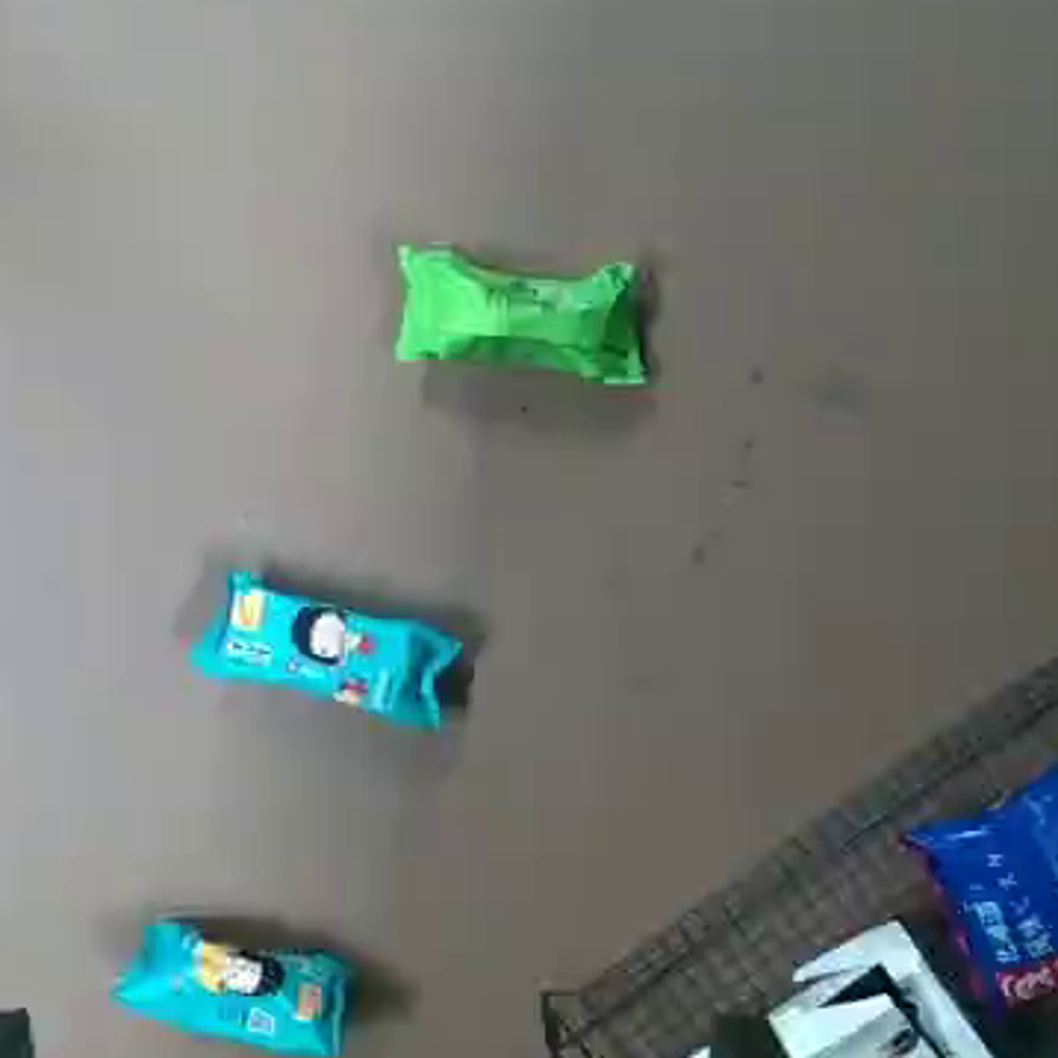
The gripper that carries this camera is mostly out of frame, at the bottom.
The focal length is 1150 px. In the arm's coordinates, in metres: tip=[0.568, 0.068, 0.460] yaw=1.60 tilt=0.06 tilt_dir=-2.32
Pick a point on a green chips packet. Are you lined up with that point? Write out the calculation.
Green chips packet: at (470, 310)
Spot straight below the gripper: (469, 664)
Gap right in the image: about 0.004 m
Gap up in the image: about 0.176 m
Image right, in the arm's axes = (cos(yaw), sin(yaw)) = (cos(1.60), sin(1.60)) = (-0.029, 1.000)
Image up, in the arm's axes = (-sin(yaw), cos(yaw)) = (-1.000, -0.029)
Move = gap right * image right + gap up * image up = 0.004 * (-0.029, 1.000) + 0.176 * (-1.000, -0.029) = (-0.176, -0.001) m
Target = tip + move = (0.568, 0.068) + (-0.176, -0.001) = (0.392, 0.067) m
Length of the move = sqrt((-0.176)^2 + (-0.001)^2) = 0.176 m
Lined up (within 0.02 m)? 0.176 >= 0.02, so no
